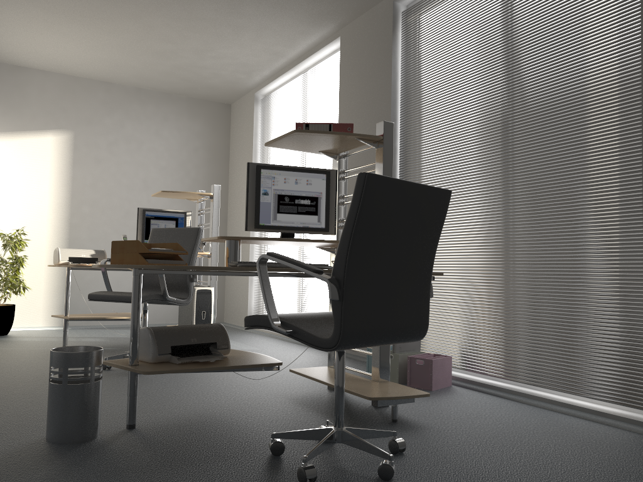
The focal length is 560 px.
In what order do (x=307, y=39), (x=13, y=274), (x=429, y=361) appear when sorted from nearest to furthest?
(x=429, y=361) → (x=307, y=39) → (x=13, y=274)

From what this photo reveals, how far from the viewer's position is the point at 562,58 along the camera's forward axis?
3176 millimetres

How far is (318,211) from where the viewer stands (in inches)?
123

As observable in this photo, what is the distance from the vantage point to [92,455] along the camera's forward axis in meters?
2.12

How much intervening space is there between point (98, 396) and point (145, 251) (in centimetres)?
65

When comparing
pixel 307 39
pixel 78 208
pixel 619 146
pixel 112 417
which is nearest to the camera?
pixel 112 417

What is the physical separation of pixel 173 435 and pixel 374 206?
1.37m

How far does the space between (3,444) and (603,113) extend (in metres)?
3.22

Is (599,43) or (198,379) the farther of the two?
(198,379)

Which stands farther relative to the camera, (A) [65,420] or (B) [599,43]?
(B) [599,43]

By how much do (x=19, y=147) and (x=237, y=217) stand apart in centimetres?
262

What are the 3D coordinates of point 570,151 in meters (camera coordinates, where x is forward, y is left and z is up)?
(3.11, -1.39, 0.50)

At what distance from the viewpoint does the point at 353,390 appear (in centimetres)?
276

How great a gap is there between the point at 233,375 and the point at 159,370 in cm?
147

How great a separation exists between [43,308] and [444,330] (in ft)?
15.5

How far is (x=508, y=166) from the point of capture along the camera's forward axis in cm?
348

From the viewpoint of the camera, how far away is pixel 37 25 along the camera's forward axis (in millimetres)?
5263

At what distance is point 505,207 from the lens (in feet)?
11.4

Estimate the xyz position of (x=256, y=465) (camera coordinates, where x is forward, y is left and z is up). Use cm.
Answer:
(206, 24, -83)

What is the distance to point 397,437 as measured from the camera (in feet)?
8.03

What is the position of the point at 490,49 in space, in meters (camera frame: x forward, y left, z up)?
(3.66, -1.11, 1.26)

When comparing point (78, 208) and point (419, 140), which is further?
point (78, 208)

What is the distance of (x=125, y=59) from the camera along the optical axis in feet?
19.9
